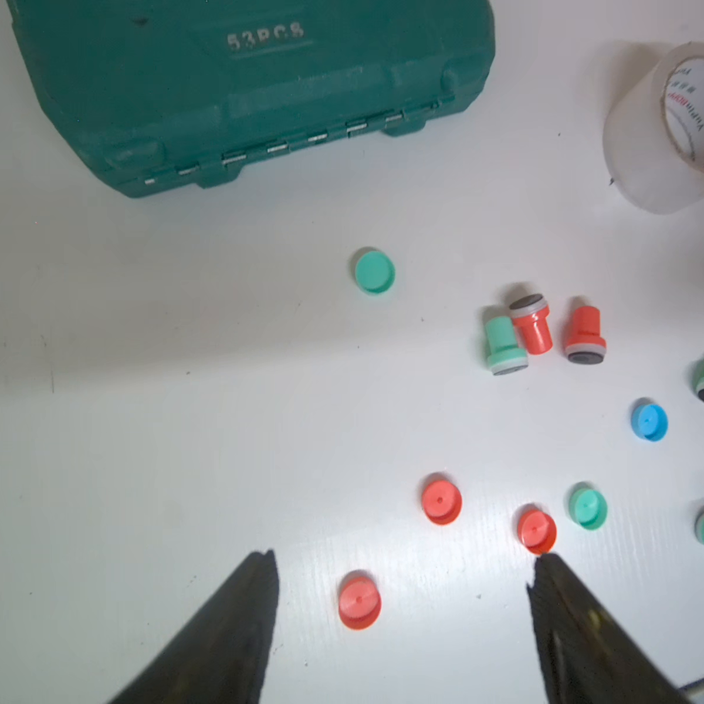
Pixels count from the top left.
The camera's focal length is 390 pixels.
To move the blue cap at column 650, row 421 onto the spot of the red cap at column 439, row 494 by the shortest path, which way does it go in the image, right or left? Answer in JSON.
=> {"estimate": "left"}
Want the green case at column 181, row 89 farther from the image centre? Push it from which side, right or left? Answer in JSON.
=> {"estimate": "right"}
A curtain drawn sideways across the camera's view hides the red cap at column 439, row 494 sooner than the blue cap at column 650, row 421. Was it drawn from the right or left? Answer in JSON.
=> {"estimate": "left"}
